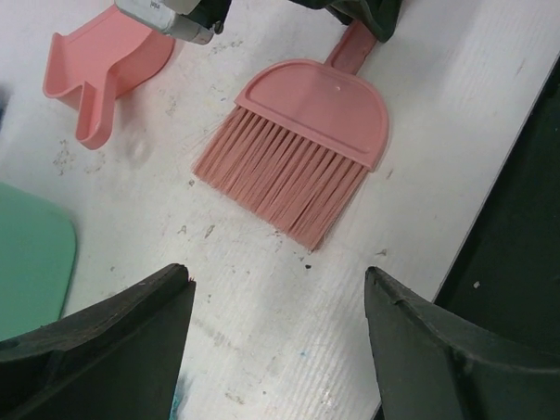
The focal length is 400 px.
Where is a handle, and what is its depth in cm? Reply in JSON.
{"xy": [347, 57], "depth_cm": 27.8}
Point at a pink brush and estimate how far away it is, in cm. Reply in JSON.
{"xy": [292, 153], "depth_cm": 28.0}
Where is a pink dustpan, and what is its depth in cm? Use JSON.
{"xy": [84, 51], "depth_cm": 40.5}
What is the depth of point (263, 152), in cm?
28.9
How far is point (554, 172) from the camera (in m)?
0.213
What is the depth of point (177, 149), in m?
0.323
